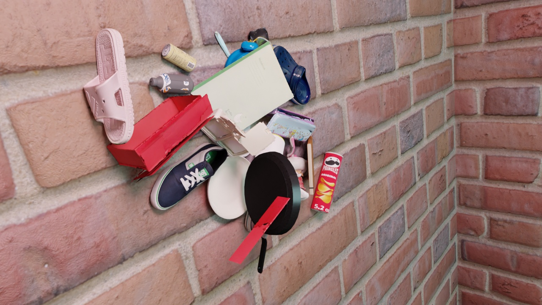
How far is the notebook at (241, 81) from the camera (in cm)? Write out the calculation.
Opposite edges: (191, 94), (271, 45)
Physical size across the line of sight ~ 25.7 cm
Size in the image = sqrt((271 - 191)**2 + (94 - 45)**2) = 94 px
Focal length ~ 390 px
Depth = focal length * physical size / size in the image = 390 * 25.7 / 94 = 106.6 cm
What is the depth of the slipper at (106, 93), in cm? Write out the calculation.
Opposite edges: (102, 29), (119, 144)
Physical size across the line of sight ~ 23.8 cm
Size in the image = sqrt((119 - 102)**2 + (144 - 29)**2) = 116 px
Depth = focal length * physical size / size in the image = 390 * 23.8 / 116 = 80.0 cm
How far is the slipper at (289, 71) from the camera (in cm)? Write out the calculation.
Opposite edges: (281, 46), (302, 104)
Physical size across the line of sight ~ 19.8 cm
Size in the image = sqrt((302 - 281)**2 + (104 - 46)**2) = 62 px
Depth = focal length * physical size / size in the image = 390 * 19.8 / 62 = 124.5 cm
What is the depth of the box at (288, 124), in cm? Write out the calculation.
Opposite edges: (268, 113), (315, 128)
Physical size across the line of sight ~ 15.6 cm
Size in the image = sqrt((315 - 268)**2 + (128 - 113)**2) = 49 px
Depth = focal length * physical size / size in the image = 390 * 15.6 / 49 = 124.2 cm
